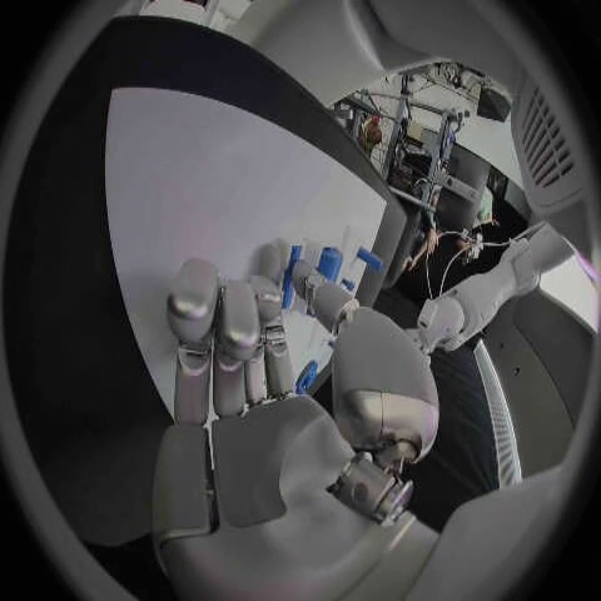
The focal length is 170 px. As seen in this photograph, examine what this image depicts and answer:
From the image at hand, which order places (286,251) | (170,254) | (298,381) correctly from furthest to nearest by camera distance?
(298,381), (286,251), (170,254)

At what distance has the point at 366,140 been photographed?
44.42 inches

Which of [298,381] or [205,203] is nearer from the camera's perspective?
[205,203]

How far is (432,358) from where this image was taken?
1473mm

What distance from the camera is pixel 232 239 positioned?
103mm

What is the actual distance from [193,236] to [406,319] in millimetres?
2593

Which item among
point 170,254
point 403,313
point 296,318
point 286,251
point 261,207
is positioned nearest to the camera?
point 170,254

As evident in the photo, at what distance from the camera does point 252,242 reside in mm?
116

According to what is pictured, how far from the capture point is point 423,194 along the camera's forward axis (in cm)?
89.0

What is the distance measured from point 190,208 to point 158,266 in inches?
1.23

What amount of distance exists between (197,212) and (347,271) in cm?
23.4

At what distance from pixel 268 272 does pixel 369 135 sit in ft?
5.241

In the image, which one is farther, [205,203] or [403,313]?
[403,313]

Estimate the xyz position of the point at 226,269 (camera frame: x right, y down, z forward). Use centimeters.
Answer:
(-4.9, -1.7, 11.0)

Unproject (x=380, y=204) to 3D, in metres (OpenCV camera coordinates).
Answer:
(0.156, -0.142, 0.271)

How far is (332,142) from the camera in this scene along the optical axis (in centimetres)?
12.7

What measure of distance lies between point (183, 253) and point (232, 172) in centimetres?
4.7

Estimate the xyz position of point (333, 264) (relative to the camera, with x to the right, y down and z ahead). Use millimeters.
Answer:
(36, -27, 158)

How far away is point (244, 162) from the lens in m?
0.084

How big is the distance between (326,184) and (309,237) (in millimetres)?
44

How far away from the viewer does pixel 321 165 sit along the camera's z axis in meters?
0.129

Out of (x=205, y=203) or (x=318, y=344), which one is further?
(x=318, y=344)

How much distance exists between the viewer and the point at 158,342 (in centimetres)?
8.8
